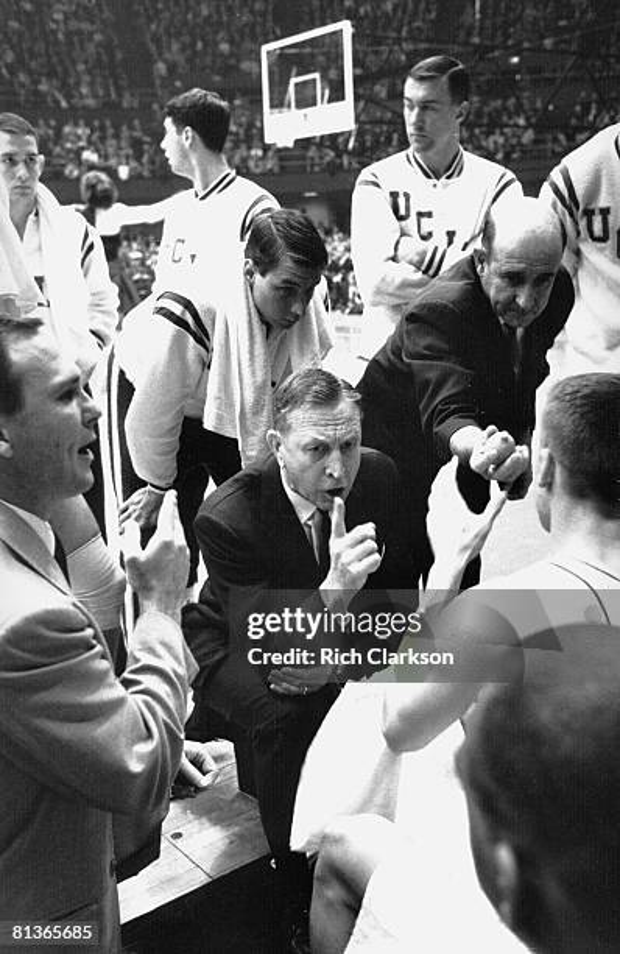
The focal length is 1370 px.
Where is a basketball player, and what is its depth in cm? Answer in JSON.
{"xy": [419, 200], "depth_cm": 412.6}
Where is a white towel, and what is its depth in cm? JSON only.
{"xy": [256, 363], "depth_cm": 439.4}
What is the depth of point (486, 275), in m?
3.99
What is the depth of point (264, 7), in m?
4.01
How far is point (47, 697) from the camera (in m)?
3.42
